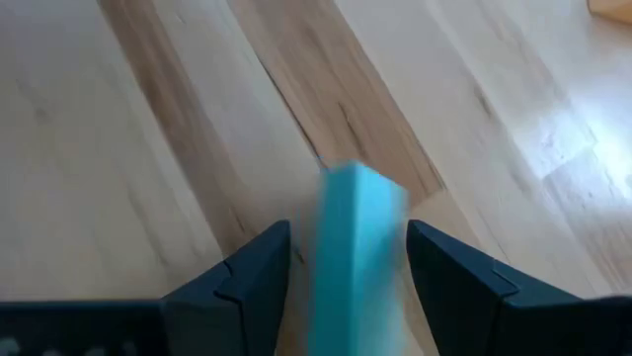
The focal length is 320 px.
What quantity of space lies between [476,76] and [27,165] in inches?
7.09

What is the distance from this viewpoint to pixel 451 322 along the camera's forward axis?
7.6cm

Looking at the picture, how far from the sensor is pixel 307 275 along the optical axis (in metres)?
0.11

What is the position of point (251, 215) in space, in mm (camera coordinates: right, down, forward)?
(-25, 12, 112)

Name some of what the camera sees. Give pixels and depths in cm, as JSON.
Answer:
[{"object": "teal block", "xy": [356, 246], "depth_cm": 9.7}]

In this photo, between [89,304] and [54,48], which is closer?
[89,304]

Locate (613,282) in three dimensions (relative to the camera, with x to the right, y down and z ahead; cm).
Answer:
(12.8, 4.5, 13.9)

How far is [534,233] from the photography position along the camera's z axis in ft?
0.45

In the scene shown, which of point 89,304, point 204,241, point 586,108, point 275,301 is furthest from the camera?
point 586,108

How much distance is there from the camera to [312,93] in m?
0.13

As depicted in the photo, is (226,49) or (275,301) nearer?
(275,301)

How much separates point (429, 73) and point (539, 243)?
0.09 meters

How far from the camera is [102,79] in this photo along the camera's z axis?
4.43 inches

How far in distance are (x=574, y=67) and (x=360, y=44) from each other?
4.66 inches

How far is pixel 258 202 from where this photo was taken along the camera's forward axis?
0.11 meters

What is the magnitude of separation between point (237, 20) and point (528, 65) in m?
0.14

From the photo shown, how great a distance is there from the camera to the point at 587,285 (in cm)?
13.6

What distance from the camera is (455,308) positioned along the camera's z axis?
74 millimetres
